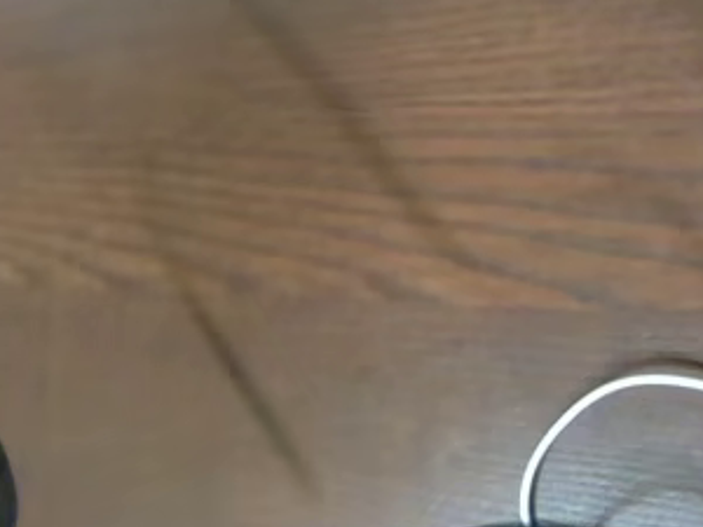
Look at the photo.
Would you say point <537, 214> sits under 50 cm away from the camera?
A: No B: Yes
B
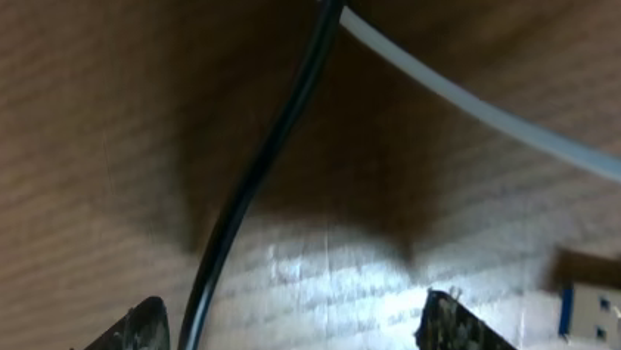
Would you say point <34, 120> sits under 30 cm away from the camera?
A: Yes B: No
A
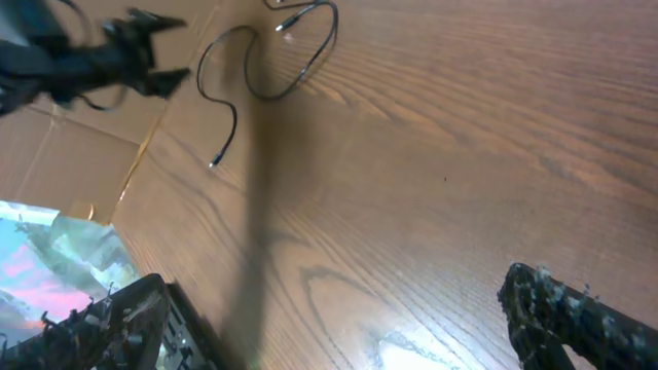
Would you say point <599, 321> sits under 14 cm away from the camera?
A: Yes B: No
A
